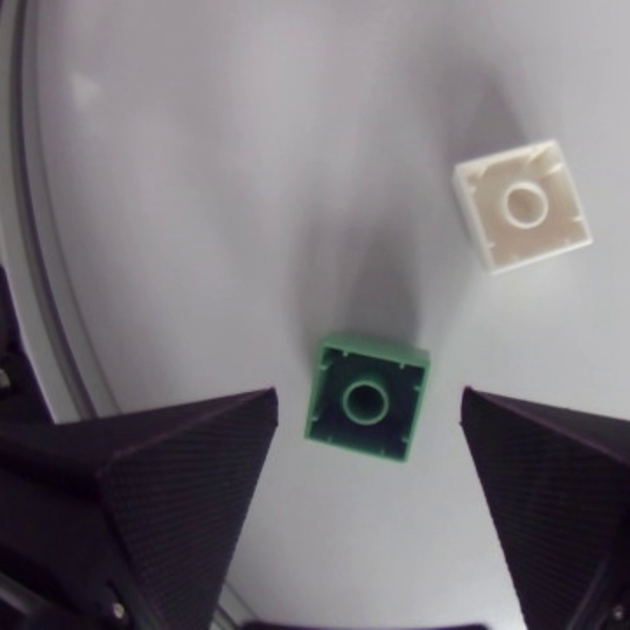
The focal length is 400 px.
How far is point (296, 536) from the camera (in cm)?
14.0
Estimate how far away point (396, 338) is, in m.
0.131
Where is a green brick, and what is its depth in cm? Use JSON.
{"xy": [368, 382], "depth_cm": 11.1}
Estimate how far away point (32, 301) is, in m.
0.122
